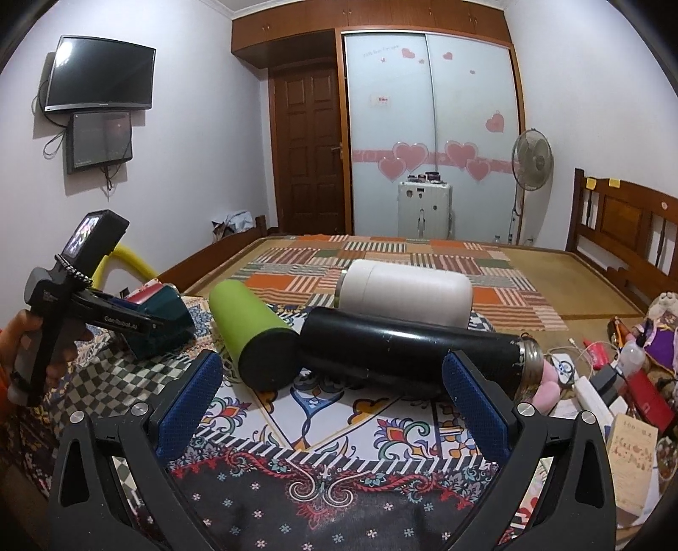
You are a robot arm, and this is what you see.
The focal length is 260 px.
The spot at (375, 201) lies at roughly 2.05 metres from the camera.
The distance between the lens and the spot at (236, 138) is 2.06 metres.
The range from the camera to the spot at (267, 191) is 2.80 metres.
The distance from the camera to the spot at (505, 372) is 0.15 metres.
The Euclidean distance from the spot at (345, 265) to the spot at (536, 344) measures 0.86 metres.
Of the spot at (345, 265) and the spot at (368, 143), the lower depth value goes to the spot at (345, 265).
